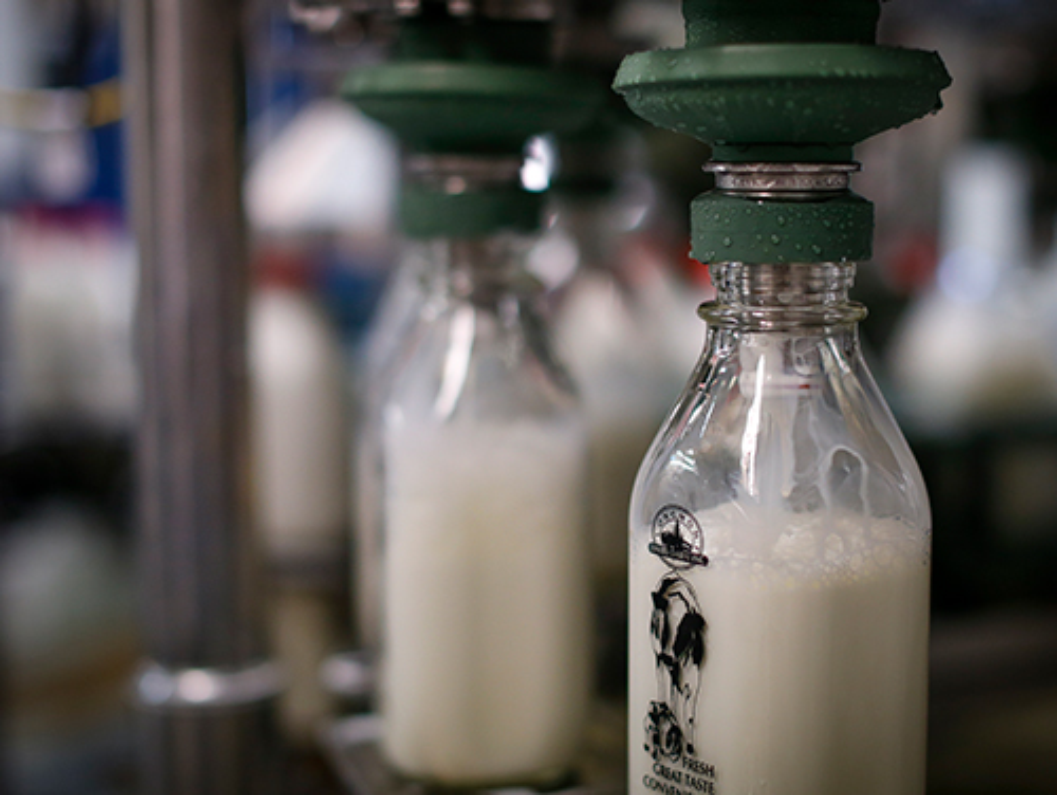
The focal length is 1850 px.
Of the glass milk bottle at (483, 533) and the green rubber filling head at (781, 98), the lower depth value goes to the green rubber filling head.
The distance from the camera to the metal clamp at (783, 178) comes out to 59 centimetres.
Measured from the camera, the closer of point (582, 235) and point (827, 349) is point (827, 349).
From the viewpoint of this photo, point (821, 339) is 63 centimetres away.
From where the picture was taken, point (641, 282) is about 111 centimetres away.
distance from the green rubber filling head at (781, 98) to point (641, 282) is roughly 54 centimetres
